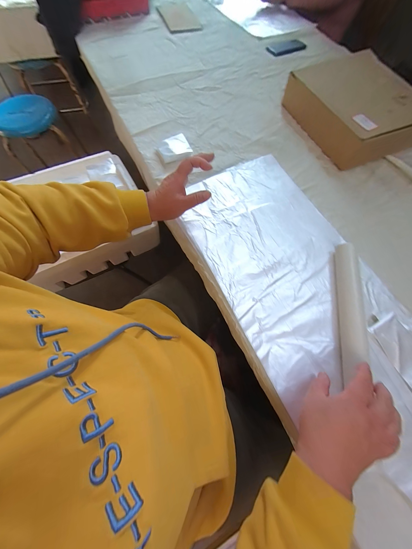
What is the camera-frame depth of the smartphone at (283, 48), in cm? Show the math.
Opposite edges: (267, 52), (304, 43)
Actual size parallel to the image plane: about 13.6 cm
Size in the image = sqrt((304 - 267)^2 + (52 - 43)^2) = 38 px
Focal length: about 190 px
Depth = focal length * actual size / size in the image = 190 * 13.6 / 38 = 68.0 cm
